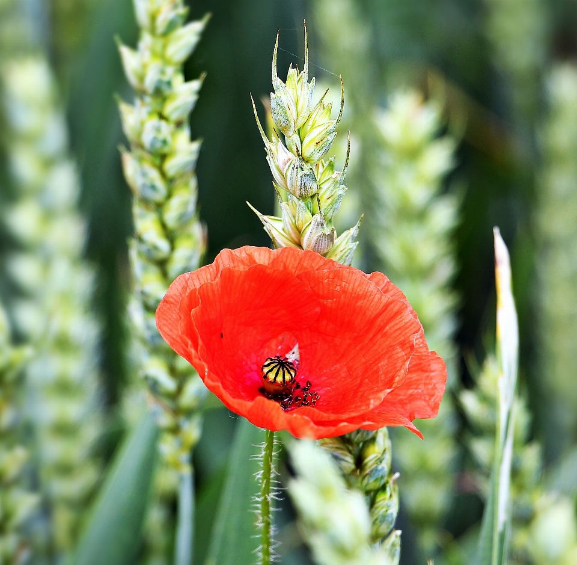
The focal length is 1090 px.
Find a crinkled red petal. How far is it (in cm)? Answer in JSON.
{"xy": [325, 331], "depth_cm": 25.6}
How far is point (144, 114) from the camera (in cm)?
28.7
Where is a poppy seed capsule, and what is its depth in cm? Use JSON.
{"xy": [278, 373], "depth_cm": 26.6}
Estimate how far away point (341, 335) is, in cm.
25.2
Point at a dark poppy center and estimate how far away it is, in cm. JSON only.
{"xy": [285, 384], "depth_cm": 26.6}
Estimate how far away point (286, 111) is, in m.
0.234
